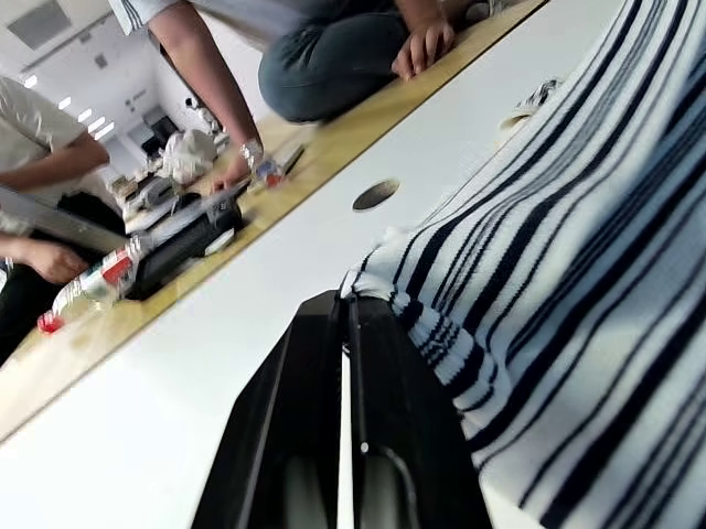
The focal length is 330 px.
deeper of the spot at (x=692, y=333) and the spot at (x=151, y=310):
spot at (x=151, y=310)
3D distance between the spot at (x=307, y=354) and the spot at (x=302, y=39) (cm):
78.4
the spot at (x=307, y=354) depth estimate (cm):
6.7
